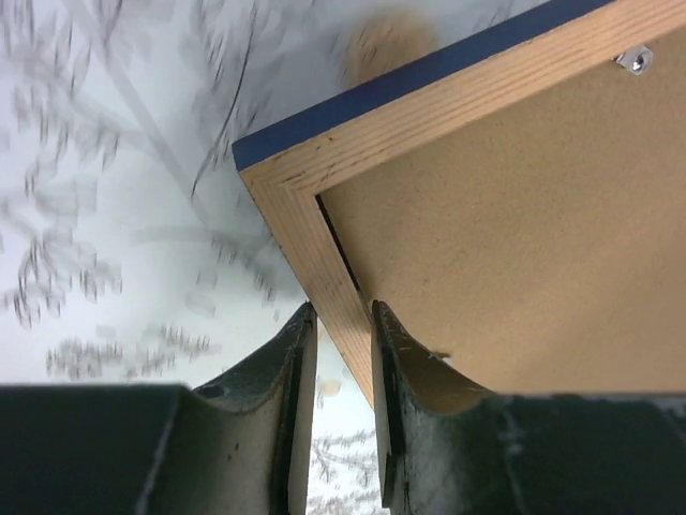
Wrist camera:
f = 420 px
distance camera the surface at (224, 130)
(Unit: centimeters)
I'd say 11 centimeters.

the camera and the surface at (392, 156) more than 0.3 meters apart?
no

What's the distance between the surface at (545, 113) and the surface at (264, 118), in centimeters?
9 centimeters or so.

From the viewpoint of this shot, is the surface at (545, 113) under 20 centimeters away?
yes

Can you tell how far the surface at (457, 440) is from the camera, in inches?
2 inches or so.

